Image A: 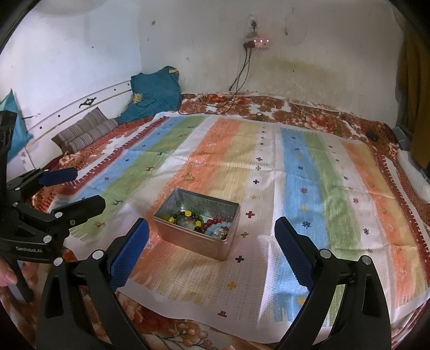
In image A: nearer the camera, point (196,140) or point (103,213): point (103,213)
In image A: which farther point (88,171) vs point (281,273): point (88,171)
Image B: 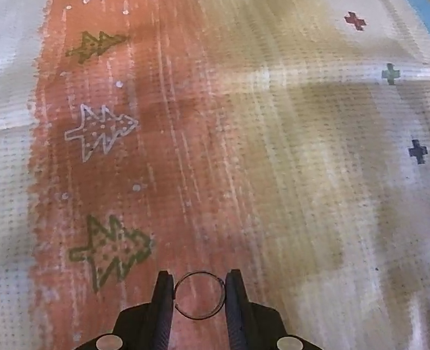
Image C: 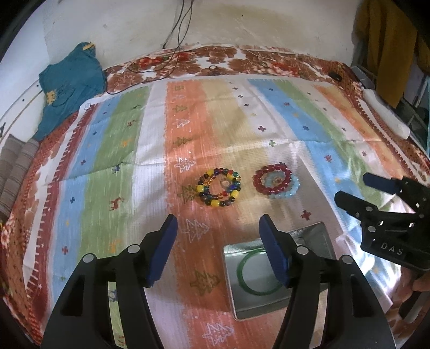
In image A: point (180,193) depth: 35.2 cm
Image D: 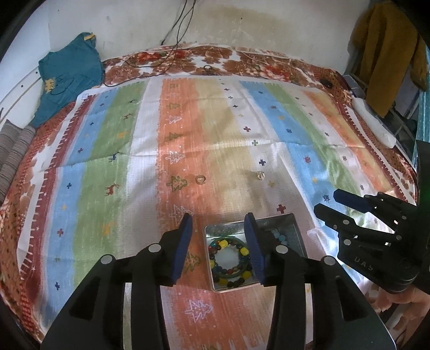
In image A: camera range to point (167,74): 108.0 cm
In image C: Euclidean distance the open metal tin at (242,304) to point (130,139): 40.8 cm
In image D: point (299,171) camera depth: 36.8 cm
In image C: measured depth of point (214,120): 40.1 cm
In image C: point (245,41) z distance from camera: 70.4 cm
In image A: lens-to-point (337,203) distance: 36.0 cm
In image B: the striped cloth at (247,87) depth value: 19.4 cm
